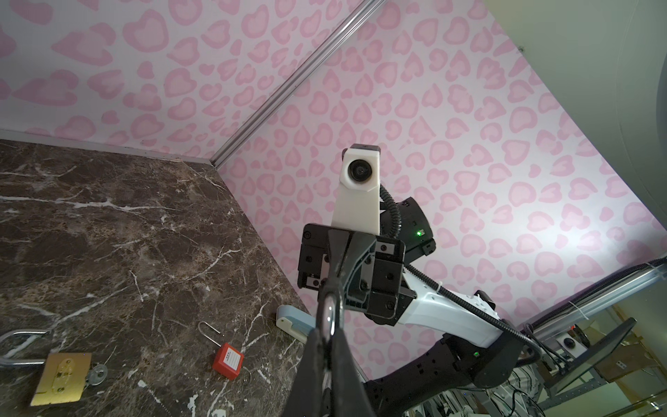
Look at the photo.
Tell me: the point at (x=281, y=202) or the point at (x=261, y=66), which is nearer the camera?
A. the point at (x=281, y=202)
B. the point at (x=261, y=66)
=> B.
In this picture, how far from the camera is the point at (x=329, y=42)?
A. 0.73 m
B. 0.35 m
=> A.
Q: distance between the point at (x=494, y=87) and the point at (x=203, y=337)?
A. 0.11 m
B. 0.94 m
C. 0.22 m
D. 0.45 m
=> B.
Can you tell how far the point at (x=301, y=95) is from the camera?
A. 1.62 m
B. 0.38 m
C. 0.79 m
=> C.
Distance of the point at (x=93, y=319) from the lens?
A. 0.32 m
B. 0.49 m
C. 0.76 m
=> A.
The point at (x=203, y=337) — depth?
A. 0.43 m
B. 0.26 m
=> A.
